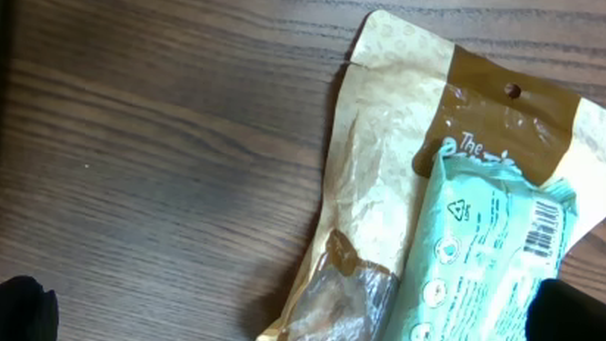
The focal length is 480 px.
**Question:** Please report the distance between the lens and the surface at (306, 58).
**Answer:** Around 8.7 inches.

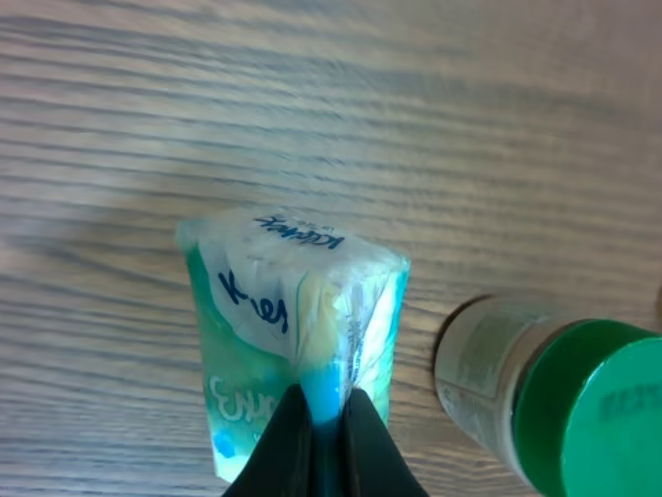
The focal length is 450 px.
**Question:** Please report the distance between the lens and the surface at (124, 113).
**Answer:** Around 6.7 inches.

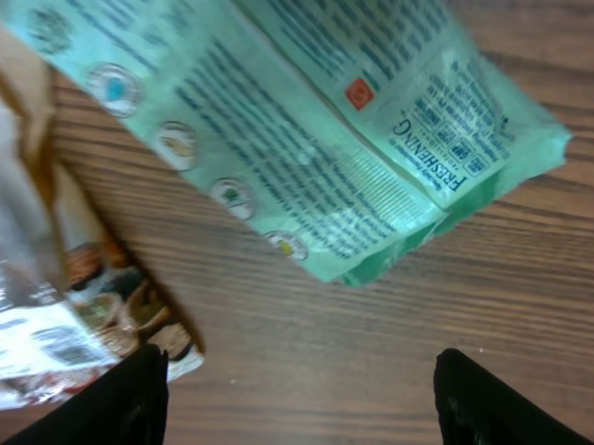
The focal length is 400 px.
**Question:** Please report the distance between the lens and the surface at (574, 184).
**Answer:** Around 4.6 inches.

